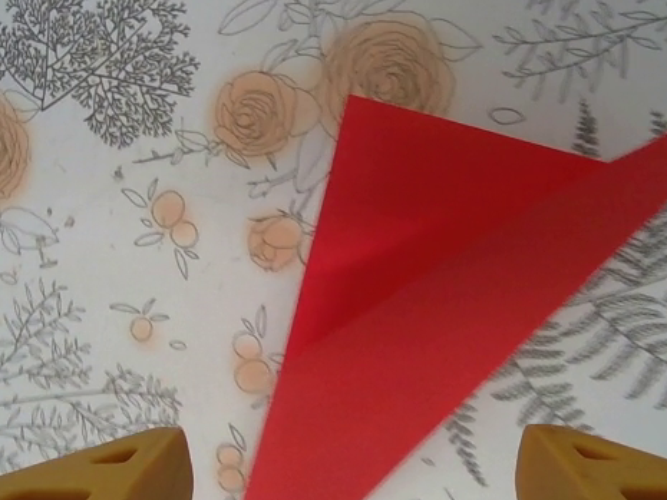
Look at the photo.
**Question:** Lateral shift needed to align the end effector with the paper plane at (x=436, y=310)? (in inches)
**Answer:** It comes to 0.9in to the right.

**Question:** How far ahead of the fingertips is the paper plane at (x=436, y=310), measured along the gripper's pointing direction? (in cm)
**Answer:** Approximately 6.8cm.

